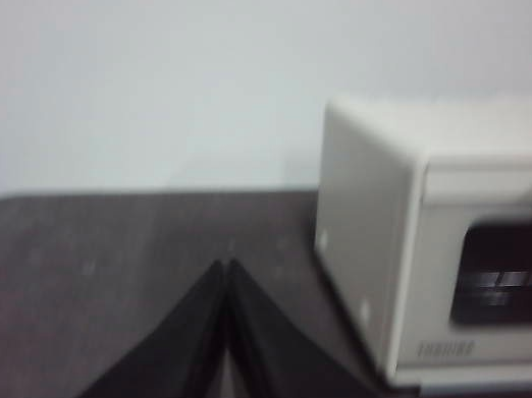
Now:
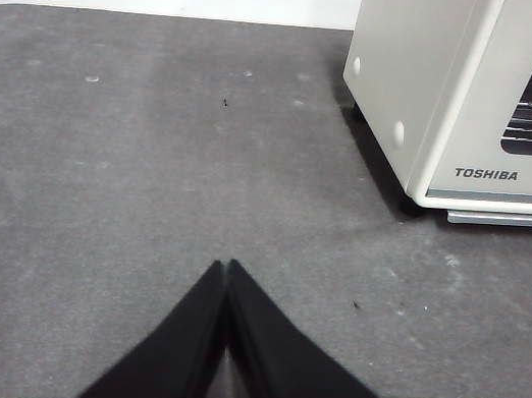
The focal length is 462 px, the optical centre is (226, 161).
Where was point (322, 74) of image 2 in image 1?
[298, 238]
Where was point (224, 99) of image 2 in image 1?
hidden
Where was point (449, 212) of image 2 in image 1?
[421, 387]
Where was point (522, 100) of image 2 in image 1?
[457, 282]
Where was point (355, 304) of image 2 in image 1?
out of view
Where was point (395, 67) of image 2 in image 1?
[353, 249]
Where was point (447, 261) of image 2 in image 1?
out of view
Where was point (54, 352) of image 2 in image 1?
out of view
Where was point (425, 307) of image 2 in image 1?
out of view
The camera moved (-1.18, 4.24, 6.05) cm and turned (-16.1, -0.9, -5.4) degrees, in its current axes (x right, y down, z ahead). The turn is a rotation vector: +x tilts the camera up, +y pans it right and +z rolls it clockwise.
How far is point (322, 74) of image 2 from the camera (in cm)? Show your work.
Match in image 1: (298, 238)
Lens distortion: small
Without the rotation = (298, 238) rotated by (16.1, 0.9, 5.4) degrees = (303, 114)
Parallax in y = 114 - 74 = 40 px
Pixels from centre = 114 - 161 = -47 px
Depth = (focal length · move down - pixels from centre · move ahead) / parallax = (462 · 4.24 - (-47) · 6.05) / 40 = (1958.88 - (-284.35)) / 40 = 2243.23 / 40 = 56.1 cm
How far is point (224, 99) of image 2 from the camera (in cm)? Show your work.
Match in image 1: hidden, so can't triangulate
Depth ≈ 47.8 cm
